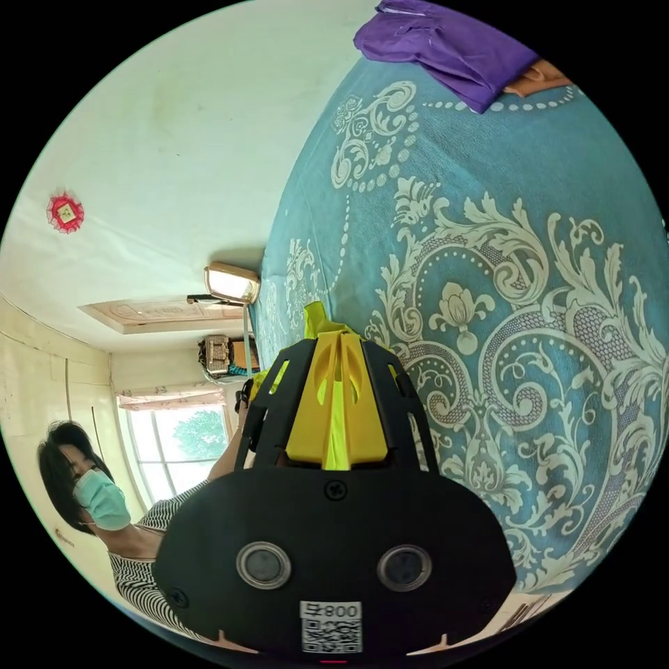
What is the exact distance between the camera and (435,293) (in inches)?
7.97

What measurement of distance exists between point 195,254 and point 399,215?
139.6cm

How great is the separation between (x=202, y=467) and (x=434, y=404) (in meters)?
5.32

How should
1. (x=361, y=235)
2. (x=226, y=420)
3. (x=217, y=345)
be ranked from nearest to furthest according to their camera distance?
(x=361, y=235) < (x=217, y=345) < (x=226, y=420)

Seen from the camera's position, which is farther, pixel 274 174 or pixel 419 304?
pixel 274 174

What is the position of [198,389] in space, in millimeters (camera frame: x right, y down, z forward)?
(-2871, 1042, 3354)

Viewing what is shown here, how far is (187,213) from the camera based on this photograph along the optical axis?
712 mm

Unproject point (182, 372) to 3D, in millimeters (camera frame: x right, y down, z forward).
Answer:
(-3231, 703, 3275)

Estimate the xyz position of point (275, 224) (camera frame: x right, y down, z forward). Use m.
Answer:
(-0.321, -0.598, 0.888)

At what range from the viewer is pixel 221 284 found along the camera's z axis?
1.40m

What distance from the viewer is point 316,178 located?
464 mm

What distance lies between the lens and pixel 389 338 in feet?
0.90

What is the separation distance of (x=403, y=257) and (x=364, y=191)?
177 millimetres

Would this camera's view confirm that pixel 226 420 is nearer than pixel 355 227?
No

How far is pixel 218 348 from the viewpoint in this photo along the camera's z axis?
296.1cm

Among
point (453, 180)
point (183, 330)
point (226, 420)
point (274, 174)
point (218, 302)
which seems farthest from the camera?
point (226, 420)

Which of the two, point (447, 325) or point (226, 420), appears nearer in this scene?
point (447, 325)

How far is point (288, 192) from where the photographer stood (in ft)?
2.21

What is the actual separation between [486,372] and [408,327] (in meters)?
0.12

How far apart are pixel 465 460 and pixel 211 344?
3.57 meters

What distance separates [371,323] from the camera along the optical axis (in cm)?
31.0

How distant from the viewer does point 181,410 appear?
322.6 centimetres

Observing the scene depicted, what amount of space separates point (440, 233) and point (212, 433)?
4.89 meters
